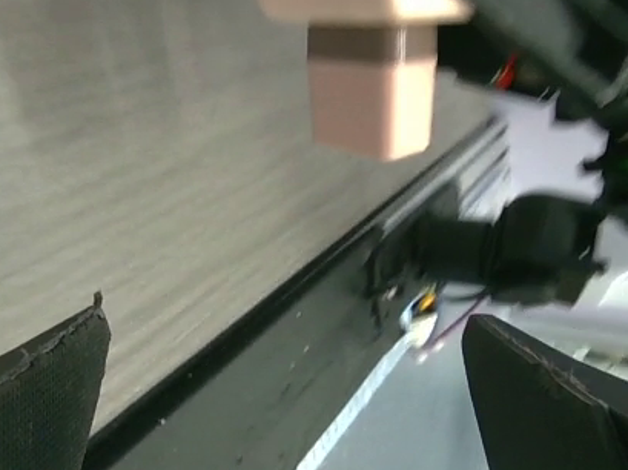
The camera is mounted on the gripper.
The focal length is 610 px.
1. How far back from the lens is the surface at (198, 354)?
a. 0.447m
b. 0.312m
b. 0.312m
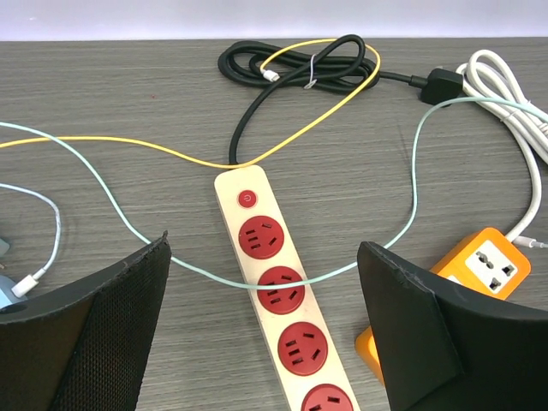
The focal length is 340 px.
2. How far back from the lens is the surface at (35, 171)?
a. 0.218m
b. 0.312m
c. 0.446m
b. 0.312m
